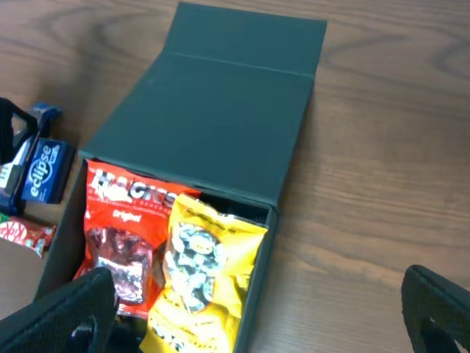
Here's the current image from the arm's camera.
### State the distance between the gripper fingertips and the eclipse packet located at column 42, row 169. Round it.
about 38 centimetres

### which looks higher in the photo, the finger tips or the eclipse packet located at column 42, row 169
the eclipse packet located at column 42, row 169

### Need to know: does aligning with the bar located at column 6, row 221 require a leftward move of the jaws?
yes

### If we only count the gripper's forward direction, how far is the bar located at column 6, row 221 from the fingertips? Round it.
about 24 centimetres

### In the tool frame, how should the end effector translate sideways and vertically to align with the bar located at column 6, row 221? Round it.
left: 30 centimetres; down: 13 centimetres

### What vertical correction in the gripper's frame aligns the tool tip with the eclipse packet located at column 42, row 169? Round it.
down: 8 centimetres

